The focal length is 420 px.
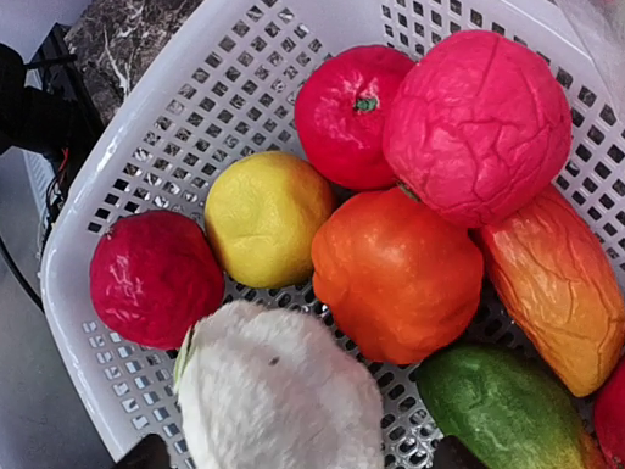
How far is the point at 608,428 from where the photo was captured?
129 millimetres

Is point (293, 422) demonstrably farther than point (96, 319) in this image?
No

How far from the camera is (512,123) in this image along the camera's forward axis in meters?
0.115

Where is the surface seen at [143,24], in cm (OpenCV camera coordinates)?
(-16.9, -21.3, 36.2)

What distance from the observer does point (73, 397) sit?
0.339 m

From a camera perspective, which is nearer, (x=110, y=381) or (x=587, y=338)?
(x=587, y=338)

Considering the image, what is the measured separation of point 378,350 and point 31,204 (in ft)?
1.402

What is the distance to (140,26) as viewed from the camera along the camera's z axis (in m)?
0.364

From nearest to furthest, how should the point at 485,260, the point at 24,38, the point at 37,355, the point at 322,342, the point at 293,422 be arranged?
the point at 293,422, the point at 322,342, the point at 485,260, the point at 37,355, the point at 24,38

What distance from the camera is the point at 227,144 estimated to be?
0.752ft

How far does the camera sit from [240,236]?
0.673 ft

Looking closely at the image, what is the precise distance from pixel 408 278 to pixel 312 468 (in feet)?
0.251

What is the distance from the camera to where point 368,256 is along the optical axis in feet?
0.512

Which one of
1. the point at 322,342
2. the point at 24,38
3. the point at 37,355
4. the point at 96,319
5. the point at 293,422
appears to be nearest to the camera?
the point at 293,422

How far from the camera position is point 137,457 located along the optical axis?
0.076 meters

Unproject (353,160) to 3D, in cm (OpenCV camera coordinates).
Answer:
(1.9, -3.3, 18.4)

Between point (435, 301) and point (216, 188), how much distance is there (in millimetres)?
127

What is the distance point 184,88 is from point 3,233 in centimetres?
41.3

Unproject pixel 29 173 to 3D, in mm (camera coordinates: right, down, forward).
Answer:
(-333, -75, 413)

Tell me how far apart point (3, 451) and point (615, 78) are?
27.12 inches

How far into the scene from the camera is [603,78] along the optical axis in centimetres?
10.8

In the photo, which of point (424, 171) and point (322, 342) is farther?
point (322, 342)

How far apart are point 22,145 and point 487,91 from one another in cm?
39.3
